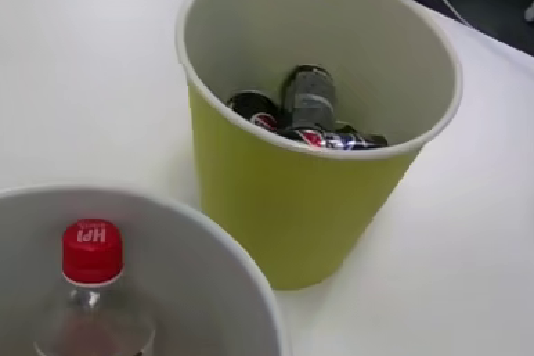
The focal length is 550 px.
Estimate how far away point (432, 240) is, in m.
0.60
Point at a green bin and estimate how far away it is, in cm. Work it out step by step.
Pixel: (293, 198)
Edges: (180, 23), (395, 186)
Span in the image = sqrt((395 - 180)^2 + (186 - 23)^2) = 270 px
Actual span: about 18.8 cm
Distance = focal length * actual span / span in the image = 550 * 18.8 / 270 = 38.3 cm
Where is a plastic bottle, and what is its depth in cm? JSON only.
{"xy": [97, 353], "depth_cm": 29.8}
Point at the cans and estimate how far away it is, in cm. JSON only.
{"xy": [307, 112], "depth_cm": 45.6}
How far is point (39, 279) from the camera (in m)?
0.33
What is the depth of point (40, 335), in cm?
29.8
